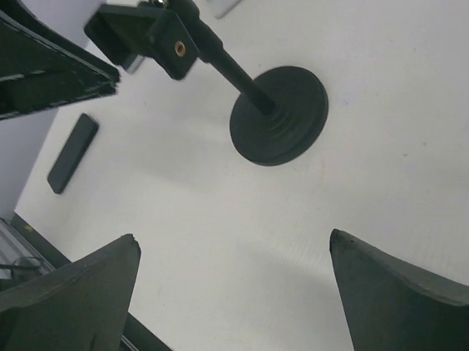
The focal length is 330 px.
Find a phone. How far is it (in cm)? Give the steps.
Location: (85, 129)
Edges: (52, 188), (92, 117)
Size in the image = √((92 - 52)² + (188 - 117)²) = 81 px
Physical size ≈ 14.7 cm
Distance from the camera = focal length × physical size / size in the image = 330 × 14.7 / 81 = 59.9 cm
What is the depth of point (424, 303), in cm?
7.6
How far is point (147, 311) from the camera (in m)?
0.382
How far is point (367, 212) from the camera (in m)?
0.273
